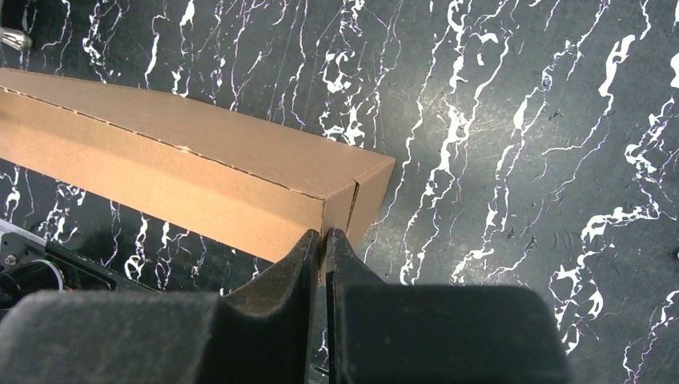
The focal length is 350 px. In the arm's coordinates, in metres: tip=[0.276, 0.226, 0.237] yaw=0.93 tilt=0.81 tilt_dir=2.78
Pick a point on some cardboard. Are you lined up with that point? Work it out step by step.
Cardboard: pixel (234, 176)
Where the gripper would land if lowered straight down: (389, 190)
Error right in the picture ~ -0.054 m
Error up in the picture ~ 0.025 m
Picture right, in the arm's axes = (cos(yaw), sin(yaw)) = (cos(0.93), sin(0.93)) = (0.598, 0.802)
Picture up, in the arm's axes = (-sin(yaw), cos(yaw)) = (-0.802, 0.598)
Move = error right * picture right + error up * picture up = -0.054 * (0.598, 0.802) + 0.025 * (-0.802, 0.598) = (-0.052, -0.028) m
New position = tip + move = (0.276, 0.226) + (-0.052, -0.028) = (0.224, 0.198) m
Distance to move = sqrt((-0.052)**2 + (-0.028)**2) = 0.059 m
Lined up (within 0.02 m)? 0.059 >= 0.02, so no
